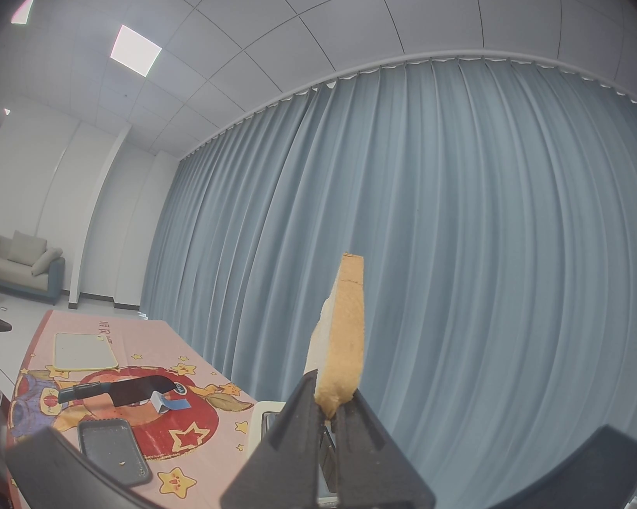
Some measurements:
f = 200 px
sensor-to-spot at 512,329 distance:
54.4 centimetres
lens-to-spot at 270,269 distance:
125.2 centimetres
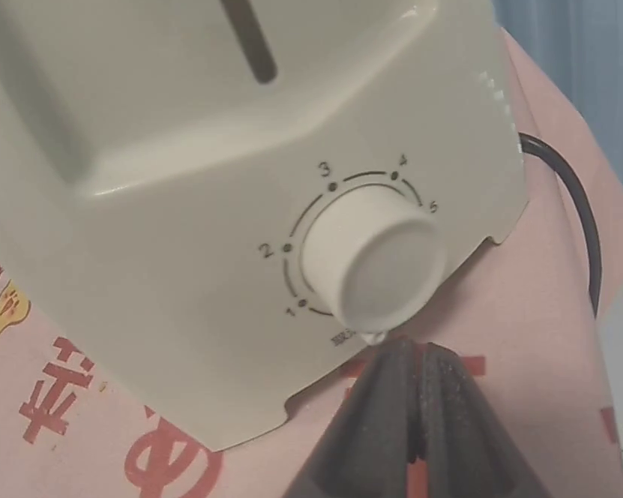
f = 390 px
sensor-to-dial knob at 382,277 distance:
7.6 centimetres
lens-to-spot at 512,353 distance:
9.5 centimetres
